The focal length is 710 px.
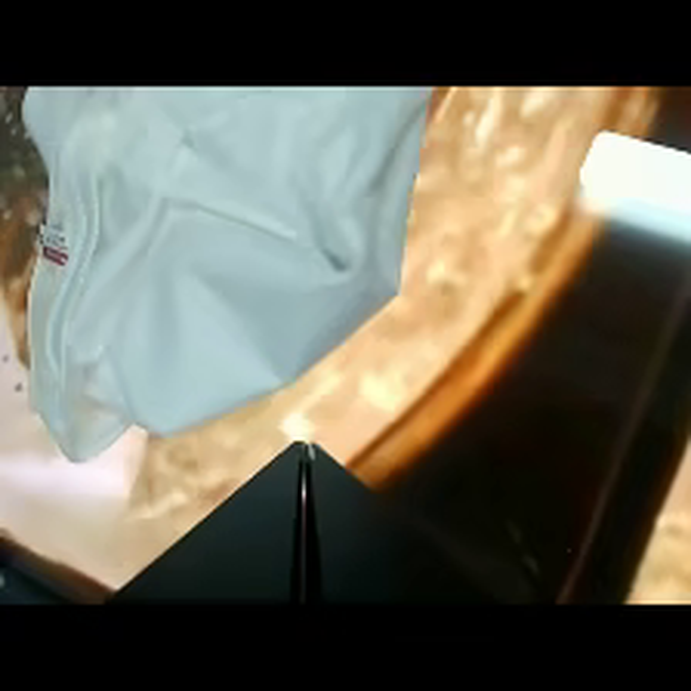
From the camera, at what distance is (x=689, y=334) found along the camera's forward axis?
0.967 feet
